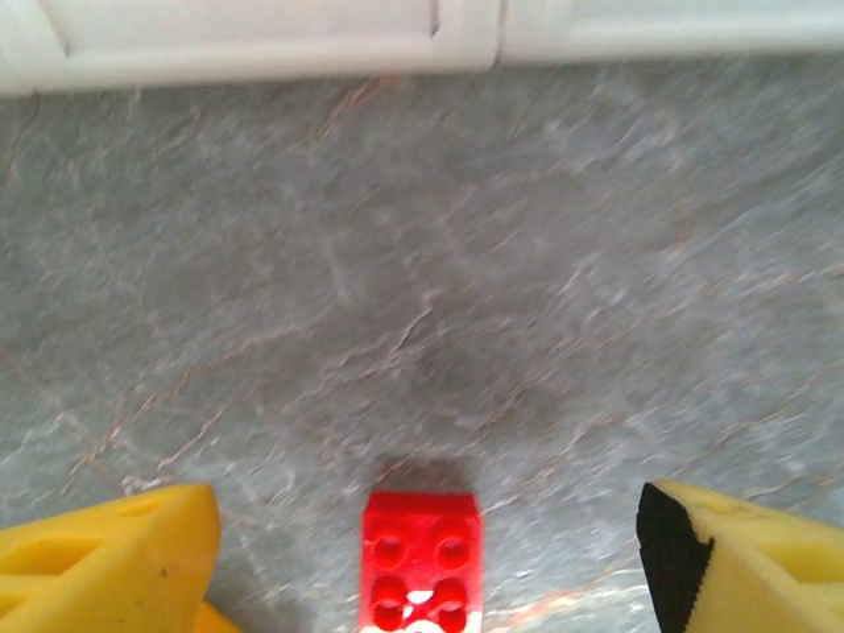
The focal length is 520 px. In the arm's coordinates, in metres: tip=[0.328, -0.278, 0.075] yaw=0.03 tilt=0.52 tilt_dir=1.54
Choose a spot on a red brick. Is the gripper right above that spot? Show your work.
Red brick: at (421, 561)
Going straight down, the gripper lands at: (418, 448)
Offset right in the image: about 0.000 m
Offset up in the image: about -0.026 m
Image right, in the arm's axes = (cos(yaw), sin(yaw)) = (cos(0.03), sin(0.03)) = (1.000, 0.030)
Image up, in the arm's axes = (-sin(yaw), cos(yaw)) = (-0.030, 1.000)
Move = offset right * image right + offset up * image up = 0.000 * (1.000, 0.030) + (-0.026) * (-0.030, 1.000) = (0.001, -0.026) m
New position = tip + move = (0.328, -0.278) + (0.001, -0.026) = (0.329, -0.304) m
Distance to move = sqrt(0.001^2 + (-0.026)^2) = 0.026 m
Lined up (within 0.02 m)? 0.026 >= 0.02, so no
